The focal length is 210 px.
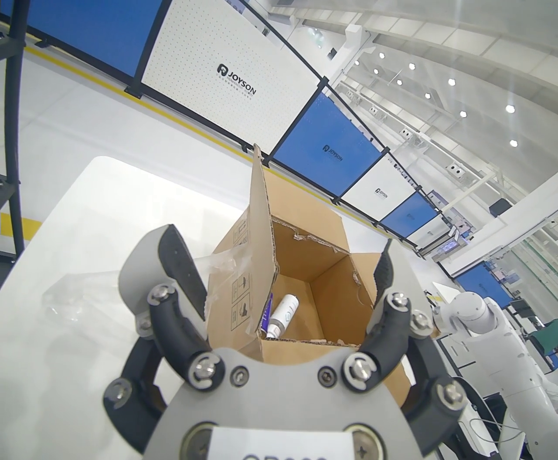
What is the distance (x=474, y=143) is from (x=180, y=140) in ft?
27.823

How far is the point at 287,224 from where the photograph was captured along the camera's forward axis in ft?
1.406

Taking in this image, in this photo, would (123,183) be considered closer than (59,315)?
No

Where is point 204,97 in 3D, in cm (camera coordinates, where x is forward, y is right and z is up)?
(204.7, -80.4, 134.6)

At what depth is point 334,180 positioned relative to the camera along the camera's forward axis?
3.222m

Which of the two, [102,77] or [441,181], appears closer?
[102,77]

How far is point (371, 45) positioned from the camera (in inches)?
251.71

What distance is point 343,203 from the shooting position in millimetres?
3679

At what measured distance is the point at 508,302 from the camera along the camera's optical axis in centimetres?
490.8

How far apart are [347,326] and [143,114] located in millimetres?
2254

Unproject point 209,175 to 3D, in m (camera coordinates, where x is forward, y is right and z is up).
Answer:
(1.832, -0.662, 0.492)

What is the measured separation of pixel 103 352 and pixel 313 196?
2.972m

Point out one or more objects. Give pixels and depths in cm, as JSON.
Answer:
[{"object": "box", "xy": [322, 244], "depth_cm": 48.4}, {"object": "bottle", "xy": [285, 311], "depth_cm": 42.5}]

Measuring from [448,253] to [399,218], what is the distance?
3211mm

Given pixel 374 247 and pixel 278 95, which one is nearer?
pixel 278 95

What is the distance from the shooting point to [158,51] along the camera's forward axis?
1.694 metres

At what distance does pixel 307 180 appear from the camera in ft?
10.189

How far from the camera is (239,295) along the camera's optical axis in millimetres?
285
